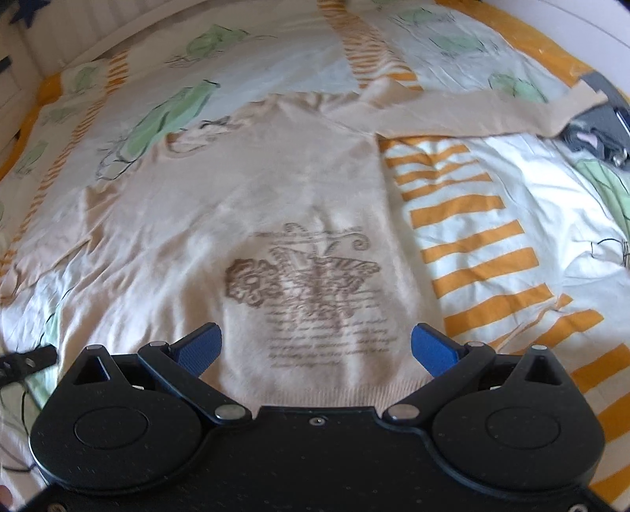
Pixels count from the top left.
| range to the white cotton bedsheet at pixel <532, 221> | 0.21 meters |
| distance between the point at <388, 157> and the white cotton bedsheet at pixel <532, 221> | 0.16 meters |
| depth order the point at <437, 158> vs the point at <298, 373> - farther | the point at <437, 158> |
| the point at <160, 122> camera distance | 0.46 meters |
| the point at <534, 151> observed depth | 0.24 meters |
